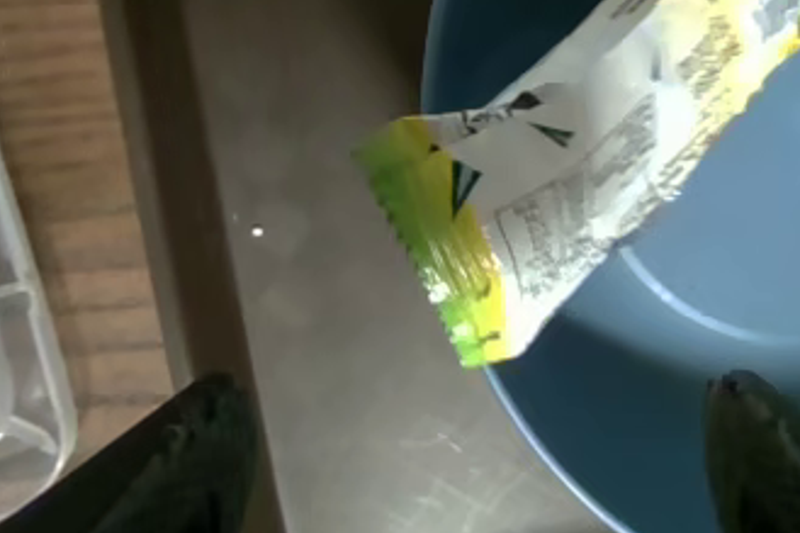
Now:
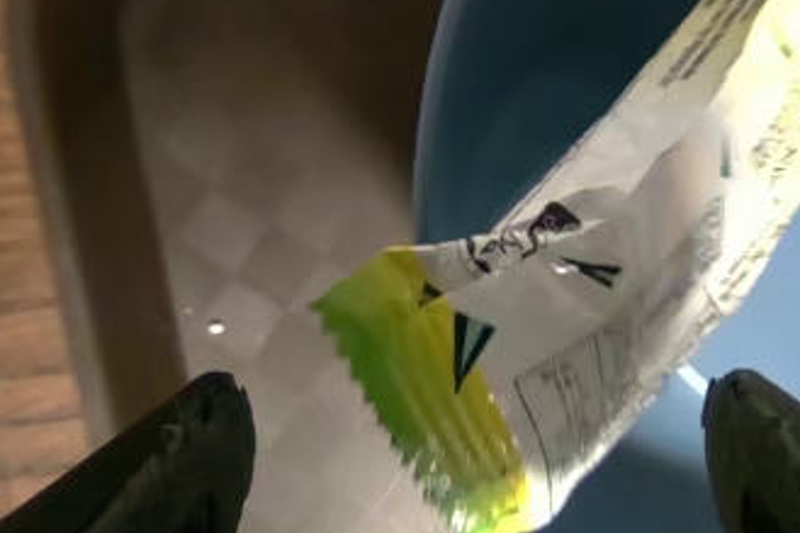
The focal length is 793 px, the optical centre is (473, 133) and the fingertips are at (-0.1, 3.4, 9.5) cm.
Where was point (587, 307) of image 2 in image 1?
[548, 161]
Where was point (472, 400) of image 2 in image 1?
[465, 227]
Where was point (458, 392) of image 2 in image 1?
[454, 219]
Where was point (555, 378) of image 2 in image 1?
[525, 214]
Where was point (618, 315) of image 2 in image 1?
[572, 170]
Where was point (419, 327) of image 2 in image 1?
[427, 170]
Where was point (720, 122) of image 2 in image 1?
[652, 39]
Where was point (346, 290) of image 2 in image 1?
[374, 144]
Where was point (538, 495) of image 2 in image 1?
[514, 319]
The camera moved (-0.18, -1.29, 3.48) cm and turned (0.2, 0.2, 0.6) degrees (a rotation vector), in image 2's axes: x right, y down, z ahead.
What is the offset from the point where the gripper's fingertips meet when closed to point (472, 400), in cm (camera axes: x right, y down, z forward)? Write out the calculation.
In image 1: (465, 227)
Lens distortion: small
Without the rotation = (465, 227) rotated by (-0.2, -0.2, -0.6) degrees = (463, 230)
Disparity in y = 230 - 400 = -170 px
Pixels from centre = 230 - 133 = 97 px
Depth = (focal length * move down - pixels from centre * move ahead) / disparity = (793 * (-1.29) - 97 * 3.48) / (-170) = (-1022.97 - 337.56) / (-170) = -1360.53 / (-170) = 8.0 cm
Right of the camera = (x - centre x) * depth / focal length = (472 - 473) * 8.0 / 793 = 0.0 cm
Down from the camera = (y - centre y) * depth / focal length = (400 - 133) * 8.0 / 793 = 2.7 cm
From the fingertips = (right, down, depth) - fingertips = (0.0, 2.7, 8.0) - (-0.1, 3.4, 9.5) = (0.1, -0.7, -1.5) cm
Between the fingers? maybe
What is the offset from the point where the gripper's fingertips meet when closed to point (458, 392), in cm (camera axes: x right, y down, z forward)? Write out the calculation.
In image 1: (454, 219)
Lens distortion: small
Without the rotation = (454, 219) rotated by (-0.2, -0.2, -0.6) degrees = (452, 222)
Disparity in y = 222 - 392 = -170 px
Pixels from centre = 222 - 133 = 89 px
Depth = (focal length * move down - pixels from centre * move ahead) / disparity = (793 * (-1.29) - 89 * 3.48) / (-170) = (-1022.97 - 309.72) / (-170) = -1332.69 / (-170) = 7.8 cm
Right of the camera = (x - centre x) * depth / focal length = (458 - 473) * 7.8 / 793 = -0.1 cm
Down from the camera = (y - centre y) * depth / focal length = (392 - 133) * 7.8 / 793 = 2.5 cm
From the fingertips = (right, down, depth) - fingertips = (-0.1, 2.5, 7.8) - (-0.1, 3.4, 9.5) = (0.0, -0.9, -1.7) cm
Between the fingers? maybe
